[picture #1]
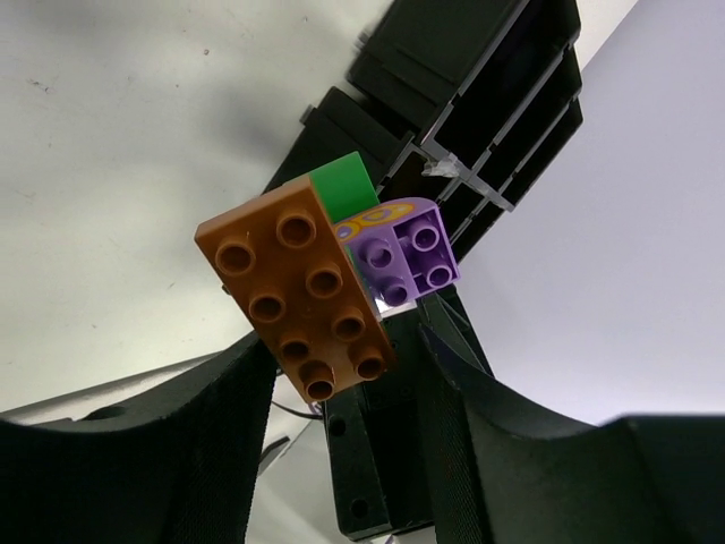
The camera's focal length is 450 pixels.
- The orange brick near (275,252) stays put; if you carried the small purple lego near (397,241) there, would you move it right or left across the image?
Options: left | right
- left
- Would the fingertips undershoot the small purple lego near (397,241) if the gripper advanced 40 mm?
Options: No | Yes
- No
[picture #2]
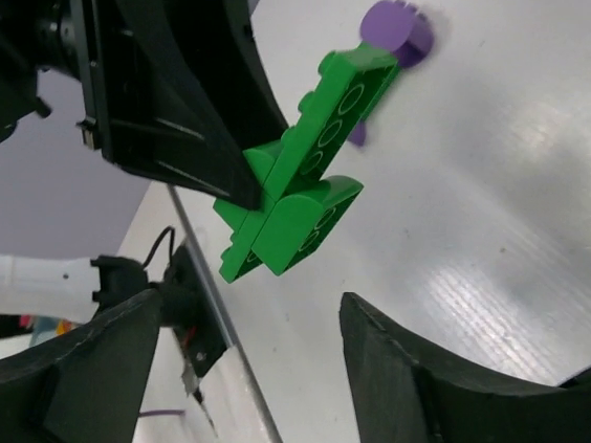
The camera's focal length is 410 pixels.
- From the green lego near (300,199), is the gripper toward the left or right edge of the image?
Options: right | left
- left
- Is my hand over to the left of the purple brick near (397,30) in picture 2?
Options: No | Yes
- Yes
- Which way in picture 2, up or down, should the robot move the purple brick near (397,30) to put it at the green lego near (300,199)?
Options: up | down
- down
